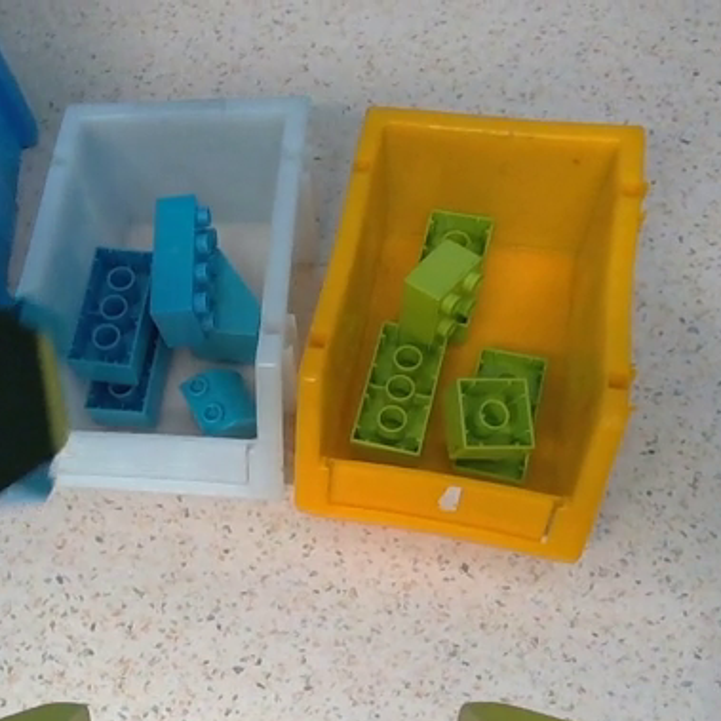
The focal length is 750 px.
Prompt: Is it true that the part of the yellow bin located at (560,189) is anywhere but the left half of the image?
Response: yes

Prompt: Say someone nudges the yellow bin located at (560,189) straight away from the middle of the picture. Would it slide right or left?
Response: right

Prompt: Someone mistakenly called the bigger of these two the smaller one. Which did they call smaller, the yellow bin located at (560,189) or the green brick located at (489,413)?
Response: the yellow bin

